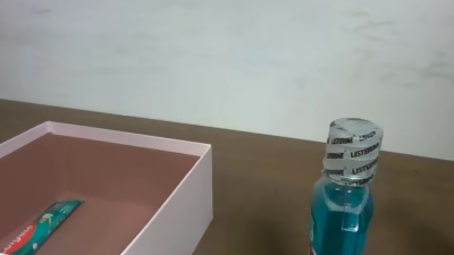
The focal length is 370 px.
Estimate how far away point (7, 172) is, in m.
0.36
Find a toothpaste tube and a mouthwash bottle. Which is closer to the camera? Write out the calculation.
Toothpaste tube: at (26, 243), depth ≈ 35.0 cm
Mouthwash bottle: at (342, 209), depth ≈ 21.2 cm
Comparison: 21.2 < 35.0
Closer to the camera: mouthwash bottle
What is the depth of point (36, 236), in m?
0.36
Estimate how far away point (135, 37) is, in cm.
61.2
